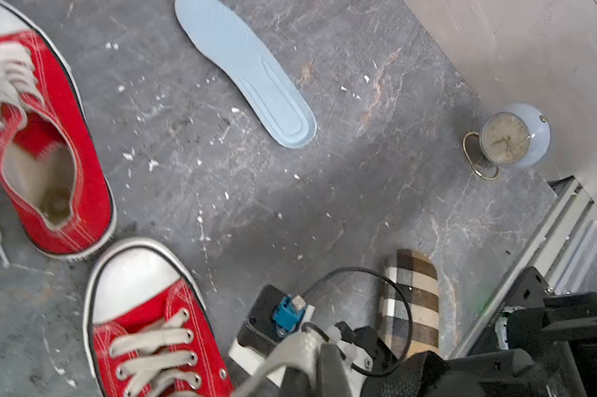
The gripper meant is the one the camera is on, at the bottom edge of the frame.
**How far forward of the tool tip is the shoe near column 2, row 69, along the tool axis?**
~241 mm

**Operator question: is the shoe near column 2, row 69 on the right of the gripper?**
no

